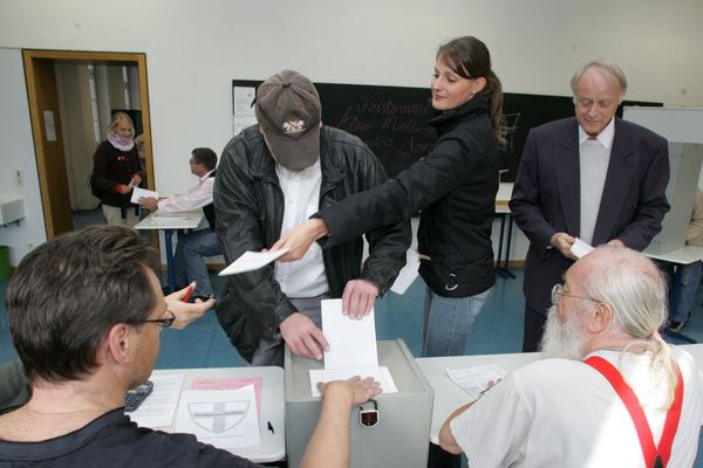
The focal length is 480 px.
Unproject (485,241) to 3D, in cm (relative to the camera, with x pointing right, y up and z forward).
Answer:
(49, -3, 175)

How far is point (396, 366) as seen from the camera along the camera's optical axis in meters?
1.36

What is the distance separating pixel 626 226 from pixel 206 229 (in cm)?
346

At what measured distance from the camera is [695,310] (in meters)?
4.59

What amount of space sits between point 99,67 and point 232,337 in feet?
25.9

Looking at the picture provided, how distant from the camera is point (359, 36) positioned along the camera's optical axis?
15.9 feet

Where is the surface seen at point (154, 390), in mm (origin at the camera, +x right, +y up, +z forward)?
(-631, -500, 1521)

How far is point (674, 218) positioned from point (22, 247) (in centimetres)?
605

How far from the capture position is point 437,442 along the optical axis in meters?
1.26

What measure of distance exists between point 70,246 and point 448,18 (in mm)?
4943

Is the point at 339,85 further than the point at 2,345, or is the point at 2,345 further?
the point at 339,85

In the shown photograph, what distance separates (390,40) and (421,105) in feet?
2.41

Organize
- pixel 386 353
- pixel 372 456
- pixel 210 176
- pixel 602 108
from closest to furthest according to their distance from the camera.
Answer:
pixel 372 456 → pixel 386 353 → pixel 602 108 → pixel 210 176

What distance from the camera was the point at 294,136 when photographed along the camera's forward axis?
1.36 metres

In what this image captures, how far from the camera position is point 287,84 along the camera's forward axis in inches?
52.4

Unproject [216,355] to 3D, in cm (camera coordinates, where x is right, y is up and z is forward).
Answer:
(-97, -87, 341)

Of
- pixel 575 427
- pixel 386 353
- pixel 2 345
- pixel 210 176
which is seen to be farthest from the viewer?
pixel 210 176

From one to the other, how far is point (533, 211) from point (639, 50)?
4.54m

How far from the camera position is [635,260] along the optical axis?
110 centimetres

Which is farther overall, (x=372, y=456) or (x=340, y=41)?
(x=340, y=41)

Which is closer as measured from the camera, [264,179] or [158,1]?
[264,179]

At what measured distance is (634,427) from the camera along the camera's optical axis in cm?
88

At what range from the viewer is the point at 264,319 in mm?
1466
